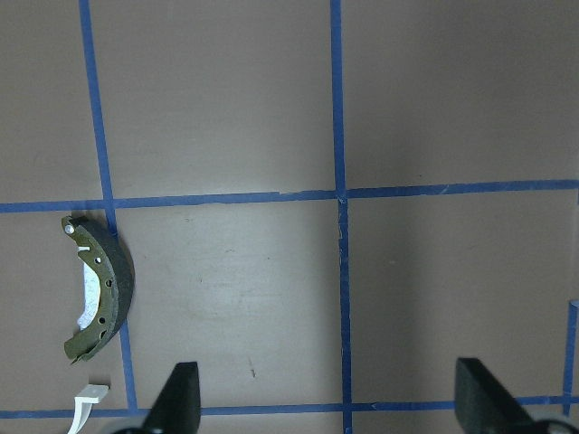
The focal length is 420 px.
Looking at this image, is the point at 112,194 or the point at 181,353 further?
the point at 181,353

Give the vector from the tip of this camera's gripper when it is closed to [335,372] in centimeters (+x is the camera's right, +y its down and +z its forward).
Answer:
(3.5, 11.1, 29.7)

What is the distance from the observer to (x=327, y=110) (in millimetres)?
410

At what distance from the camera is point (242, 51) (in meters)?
0.403

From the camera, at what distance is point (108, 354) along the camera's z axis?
46.0 cm

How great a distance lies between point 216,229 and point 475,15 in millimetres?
323

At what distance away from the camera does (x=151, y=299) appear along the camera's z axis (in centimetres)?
44.8

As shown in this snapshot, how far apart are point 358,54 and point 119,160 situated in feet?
0.845

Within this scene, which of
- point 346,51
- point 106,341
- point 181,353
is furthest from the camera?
point 181,353

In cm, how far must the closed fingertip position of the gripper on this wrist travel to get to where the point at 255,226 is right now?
28.0

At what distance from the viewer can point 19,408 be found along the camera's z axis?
0.473 metres

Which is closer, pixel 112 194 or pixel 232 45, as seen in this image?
pixel 232 45

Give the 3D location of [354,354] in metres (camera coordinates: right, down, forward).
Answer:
(0.067, 0.147, 0.453)

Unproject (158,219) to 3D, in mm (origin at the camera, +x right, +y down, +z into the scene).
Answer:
(-137, 1, 433)

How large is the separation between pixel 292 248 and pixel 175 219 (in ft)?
0.406

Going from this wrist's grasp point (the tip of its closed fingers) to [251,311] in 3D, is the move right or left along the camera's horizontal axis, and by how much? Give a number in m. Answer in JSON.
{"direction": "left", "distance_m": 0.056}

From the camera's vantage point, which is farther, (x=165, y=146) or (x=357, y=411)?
(x=357, y=411)

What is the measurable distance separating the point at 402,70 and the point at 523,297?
26.5 cm

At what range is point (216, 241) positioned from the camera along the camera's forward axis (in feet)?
1.428

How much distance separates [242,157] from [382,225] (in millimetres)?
157

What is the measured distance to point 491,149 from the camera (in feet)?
1.356

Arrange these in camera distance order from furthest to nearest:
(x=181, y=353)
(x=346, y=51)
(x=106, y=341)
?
(x=181, y=353) > (x=106, y=341) > (x=346, y=51)

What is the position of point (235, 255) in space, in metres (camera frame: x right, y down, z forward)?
(-0.059, 0.038, 0.437)

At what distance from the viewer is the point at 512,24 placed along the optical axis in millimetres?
393

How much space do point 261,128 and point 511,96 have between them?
244 mm

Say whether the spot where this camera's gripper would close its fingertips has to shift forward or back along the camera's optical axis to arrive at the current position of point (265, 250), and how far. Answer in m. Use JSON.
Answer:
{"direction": "forward", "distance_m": 0.275}

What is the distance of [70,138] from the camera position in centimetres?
42.1
